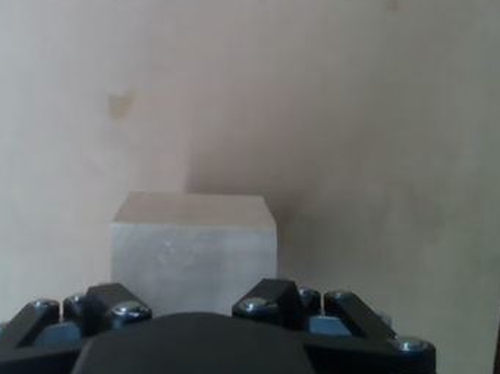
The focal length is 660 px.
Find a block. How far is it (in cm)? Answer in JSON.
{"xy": [194, 242], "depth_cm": 18.3}
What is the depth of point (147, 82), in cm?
30.7
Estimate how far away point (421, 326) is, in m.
0.316
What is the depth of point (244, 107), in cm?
30.7
